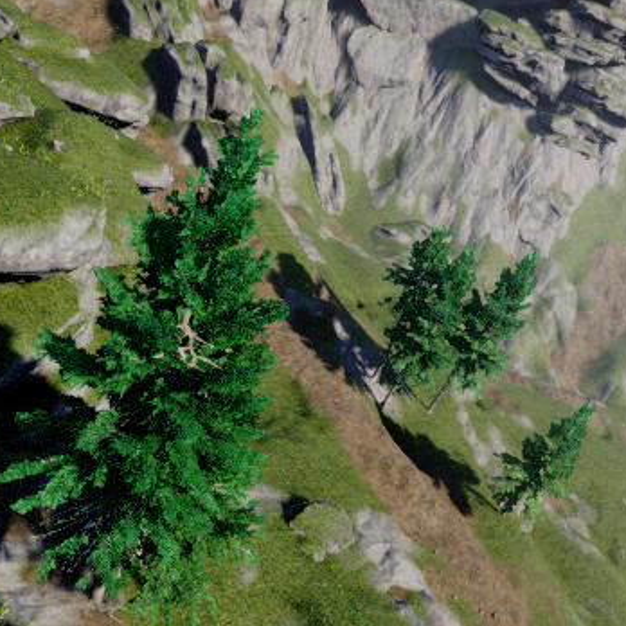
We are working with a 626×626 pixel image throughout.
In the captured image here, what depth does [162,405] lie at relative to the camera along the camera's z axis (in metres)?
12.3

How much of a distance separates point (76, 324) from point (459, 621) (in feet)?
77.7

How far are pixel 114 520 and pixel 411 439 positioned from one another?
29949 mm

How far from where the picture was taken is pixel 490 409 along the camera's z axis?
5587cm

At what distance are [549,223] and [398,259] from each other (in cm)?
2495

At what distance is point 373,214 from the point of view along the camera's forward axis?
74078mm

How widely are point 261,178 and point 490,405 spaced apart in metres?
31.0

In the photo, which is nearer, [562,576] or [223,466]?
[223,466]

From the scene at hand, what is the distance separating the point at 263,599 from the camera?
68.1 feet

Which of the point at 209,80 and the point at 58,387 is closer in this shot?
the point at 58,387

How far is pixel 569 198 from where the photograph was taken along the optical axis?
7862 centimetres

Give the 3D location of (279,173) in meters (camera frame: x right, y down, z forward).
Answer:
(-3.43, -15.20, 64.45)

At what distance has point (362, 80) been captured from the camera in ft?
247

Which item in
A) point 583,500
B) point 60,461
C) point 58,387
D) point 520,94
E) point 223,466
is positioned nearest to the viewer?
point 60,461

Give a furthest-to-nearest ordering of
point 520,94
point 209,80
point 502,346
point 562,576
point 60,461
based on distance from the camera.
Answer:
point 520,94
point 502,346
point 209,80
point 562,576
point 60,461

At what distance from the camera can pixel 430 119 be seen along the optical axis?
76703 mm

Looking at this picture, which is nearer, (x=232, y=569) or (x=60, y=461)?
(x=60, y=461)

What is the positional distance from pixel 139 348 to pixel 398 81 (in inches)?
2866

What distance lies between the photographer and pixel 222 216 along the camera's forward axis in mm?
10422

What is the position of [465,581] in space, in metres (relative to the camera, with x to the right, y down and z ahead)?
(8.49, 14.94, 30.76)

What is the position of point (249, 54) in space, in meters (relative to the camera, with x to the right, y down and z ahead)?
(-6.89, -28.74, 66.50)

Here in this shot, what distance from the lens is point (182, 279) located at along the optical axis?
34.4 feet

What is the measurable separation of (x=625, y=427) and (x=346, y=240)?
130 feet
